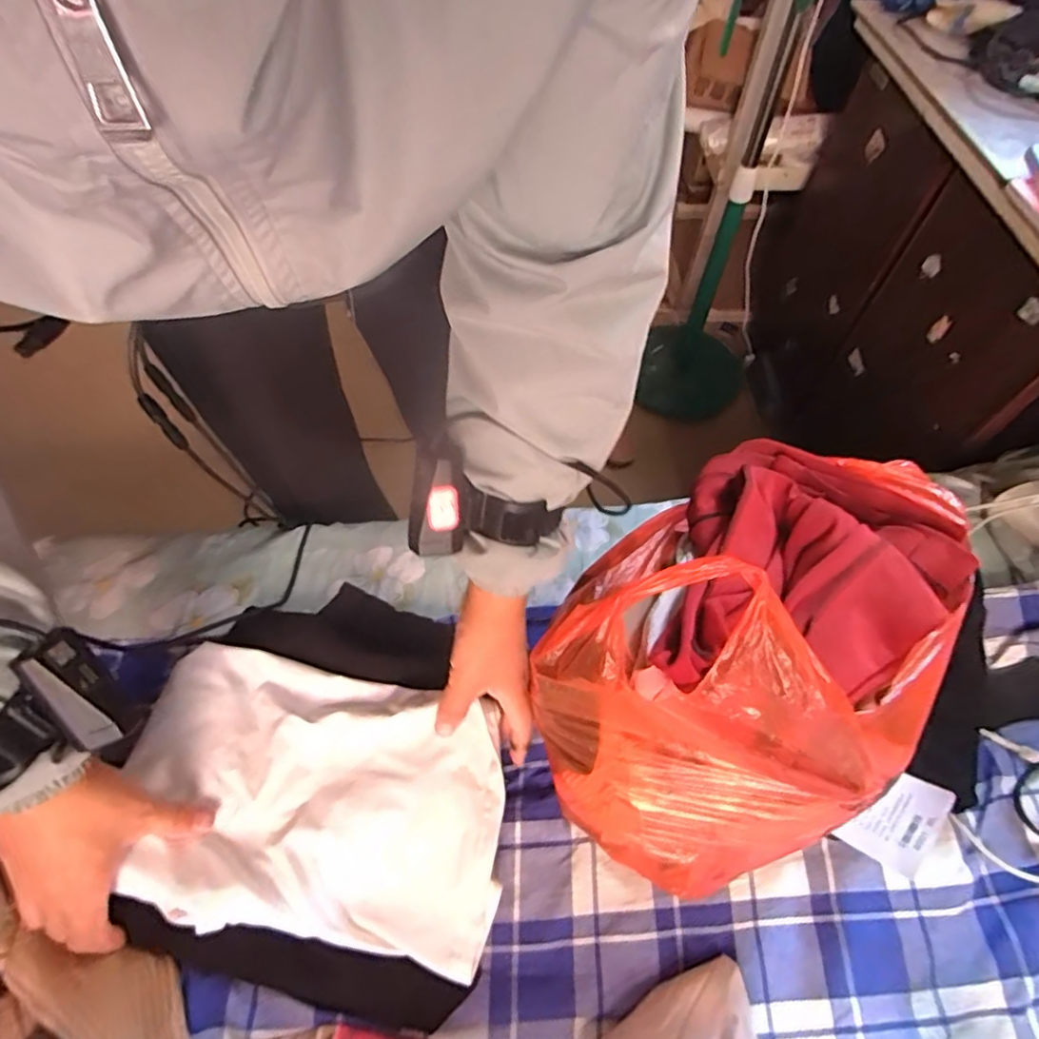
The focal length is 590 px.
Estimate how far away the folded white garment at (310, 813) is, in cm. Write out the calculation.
Endpoints: (125, 767), (498, 838)
True span ≈ 29.4 cm
Apparent span = sqrt((498 - 125)^2 + (838 - 767)^2) = 380 px
Depth = focal length * true span / apparent span = 590 * 29.4 / 380 = 45.6 cm
